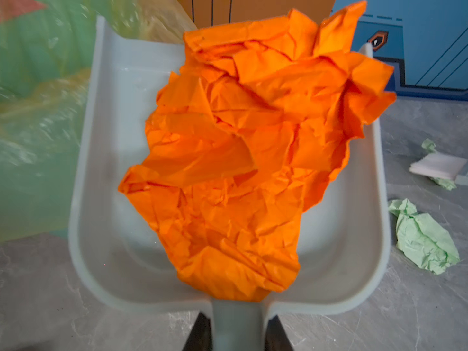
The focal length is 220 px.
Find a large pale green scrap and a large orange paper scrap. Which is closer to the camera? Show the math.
Large pale green scrap: pixel (426, 244), depth ≈ 40.9 cm
Large orange paper scrap: pixel (267, 103), depth ≈ 8.8 cm
Compare the depths: 8.8 < 40.9
Closer to the camera: large orange paper scrap
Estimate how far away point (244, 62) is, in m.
0.088
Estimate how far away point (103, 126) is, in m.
0.097
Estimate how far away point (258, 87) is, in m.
0.088
